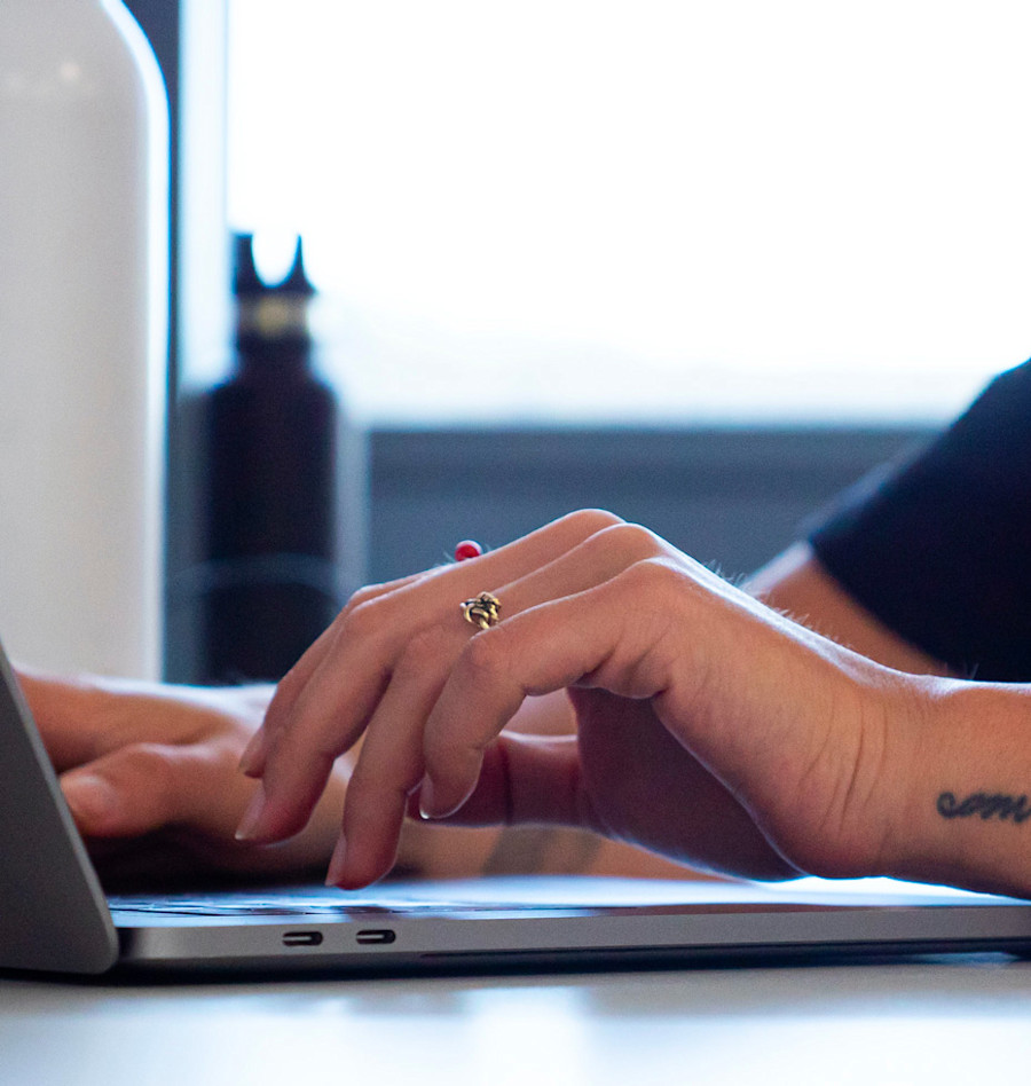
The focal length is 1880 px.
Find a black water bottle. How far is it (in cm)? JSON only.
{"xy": [270, 486], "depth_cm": 99.9}
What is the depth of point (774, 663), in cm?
49.0
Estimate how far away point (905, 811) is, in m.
0.494
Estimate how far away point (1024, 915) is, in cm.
45.8
